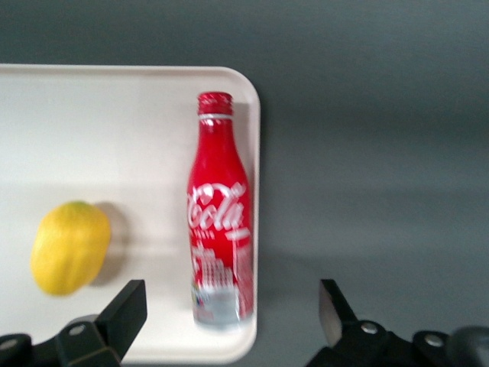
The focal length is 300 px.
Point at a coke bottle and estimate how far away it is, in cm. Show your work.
Location: (218, 210)
Edge pixels: (212, 91), (225, 323)
Size in pixels = √((225 − 212)² + (323 − 91)²) = 232 px
Real size ≈ 18.6 cm
Depth = focal length × real size / size in pixels = 300 × 18.6 / 232 = 24.1 cm
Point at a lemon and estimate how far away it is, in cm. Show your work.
Location: (71, 245)
Edge pixels: (55, 295), (84, 202)
Size in pixels = √((84 − 55)² + (295 − 202)²) = 97 px
Real size ≈ 7.8 cm
Depth = focal length × real size / size in pixels = 300 × 7.8 / 97 = 24.1 cm
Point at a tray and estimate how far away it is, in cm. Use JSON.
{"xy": [114, 138], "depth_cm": 27.1}
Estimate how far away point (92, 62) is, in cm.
26.5
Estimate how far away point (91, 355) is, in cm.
7.8
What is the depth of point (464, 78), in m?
0.271
